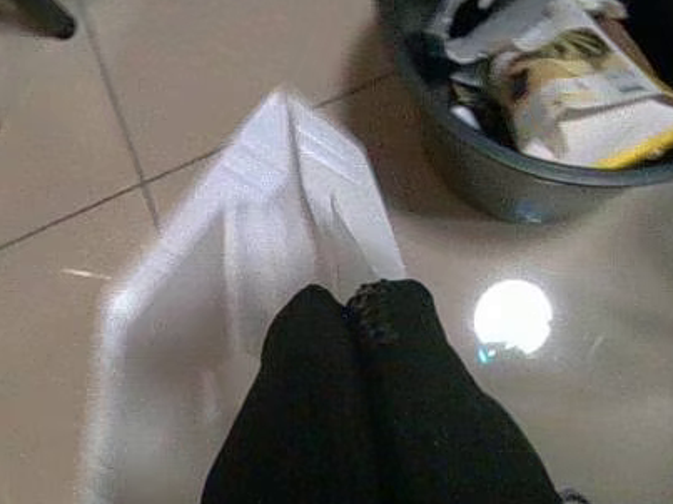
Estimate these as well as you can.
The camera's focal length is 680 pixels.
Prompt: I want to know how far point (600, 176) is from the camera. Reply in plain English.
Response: From where the picture was taken, point (600, 176) is about 14.6 inches away.

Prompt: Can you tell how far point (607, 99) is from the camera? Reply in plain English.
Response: The depth of point (607, 99) is 17.8 inches.

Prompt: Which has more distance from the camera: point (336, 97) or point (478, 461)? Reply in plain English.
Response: Depth comparison of point (478, 461) and point (336, 97): the farther is point (336, 97).

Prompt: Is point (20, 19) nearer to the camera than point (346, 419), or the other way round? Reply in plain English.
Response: In this photo, of point (346, 419) and point (20, 19), the one closer to the camera is point (346, 419).

